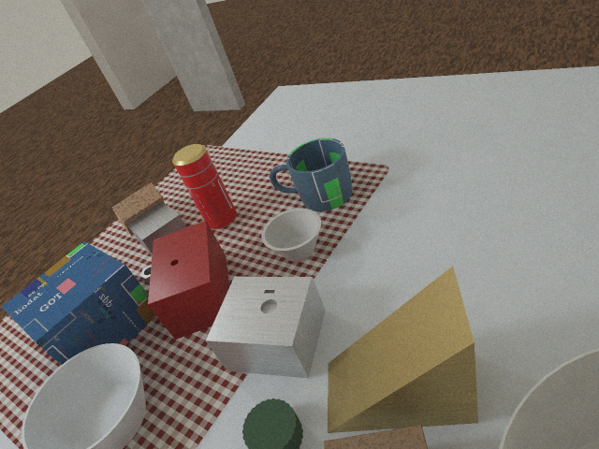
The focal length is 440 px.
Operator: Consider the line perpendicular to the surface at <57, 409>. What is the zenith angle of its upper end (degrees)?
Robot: 68 deg
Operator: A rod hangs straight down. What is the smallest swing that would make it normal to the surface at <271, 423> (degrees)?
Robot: 0 deg
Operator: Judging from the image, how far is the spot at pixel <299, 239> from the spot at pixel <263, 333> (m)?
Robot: 0.200 meters
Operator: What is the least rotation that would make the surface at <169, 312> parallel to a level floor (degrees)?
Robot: 90 deg
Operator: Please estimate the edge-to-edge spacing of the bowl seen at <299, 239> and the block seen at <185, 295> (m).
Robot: 0.066 meters
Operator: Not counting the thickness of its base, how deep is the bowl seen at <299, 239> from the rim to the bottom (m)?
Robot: 0.035 meters
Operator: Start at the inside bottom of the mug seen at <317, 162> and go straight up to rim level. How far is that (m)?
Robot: 0.071 meters
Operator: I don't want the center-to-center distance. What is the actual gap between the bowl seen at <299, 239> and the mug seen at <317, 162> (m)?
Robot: 0.038 meters
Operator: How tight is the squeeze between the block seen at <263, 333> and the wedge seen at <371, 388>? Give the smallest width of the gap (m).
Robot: 0.018 meters
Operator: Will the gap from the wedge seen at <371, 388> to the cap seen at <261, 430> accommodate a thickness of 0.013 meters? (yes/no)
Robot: yes
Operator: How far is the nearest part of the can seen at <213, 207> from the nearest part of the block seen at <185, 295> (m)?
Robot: 0.065 meters
